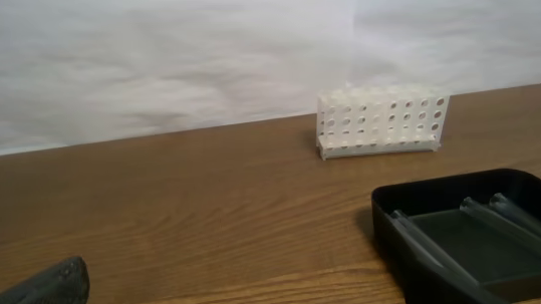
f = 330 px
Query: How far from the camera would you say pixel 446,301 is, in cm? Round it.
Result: Looks like 8cm.
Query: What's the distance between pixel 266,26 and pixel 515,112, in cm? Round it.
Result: 48cm or so.
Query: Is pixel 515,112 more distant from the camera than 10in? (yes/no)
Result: yes
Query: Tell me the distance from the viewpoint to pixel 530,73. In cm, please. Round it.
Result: It's 75cm away.
